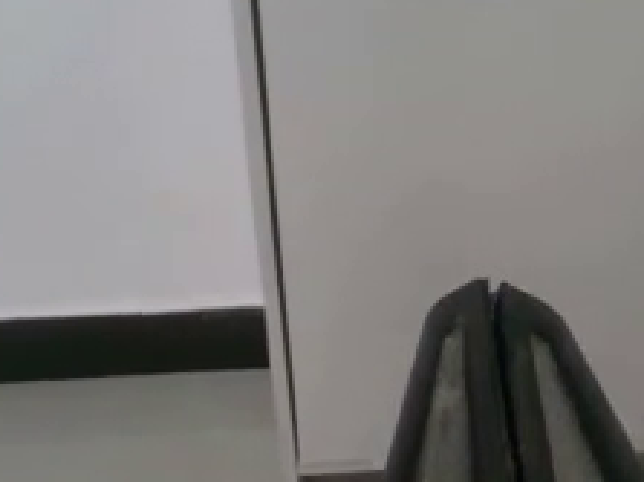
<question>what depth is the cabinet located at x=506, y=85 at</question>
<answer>0.504 m</answer>
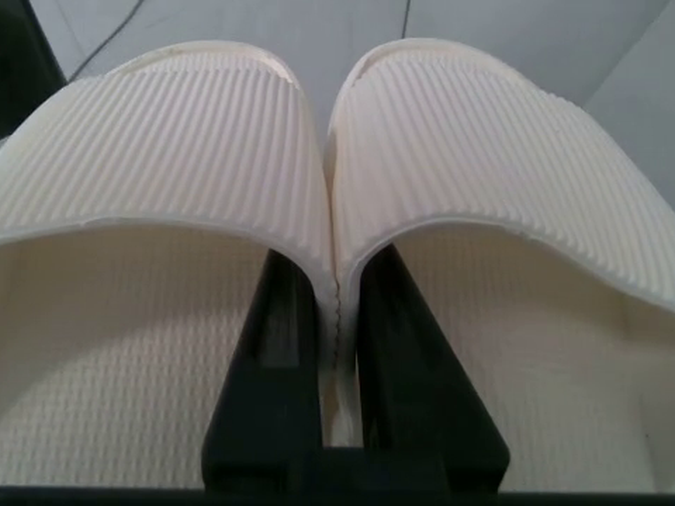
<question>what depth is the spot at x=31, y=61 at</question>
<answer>0.361 m</answer>
